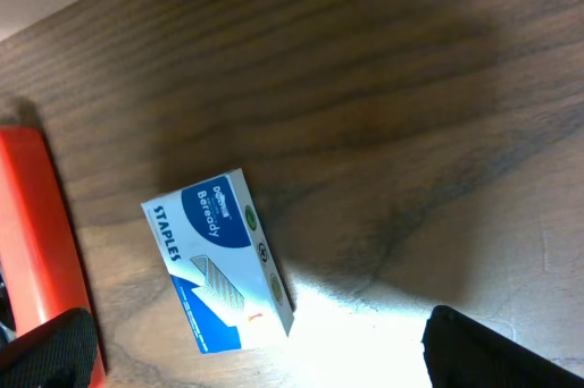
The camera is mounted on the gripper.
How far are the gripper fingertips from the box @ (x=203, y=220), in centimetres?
roughly 3.4 centimeters
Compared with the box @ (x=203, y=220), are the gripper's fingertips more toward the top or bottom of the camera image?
bottom
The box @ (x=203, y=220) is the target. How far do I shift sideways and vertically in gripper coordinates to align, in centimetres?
left by 1.5 centimeters, up by 2.4 centimeters
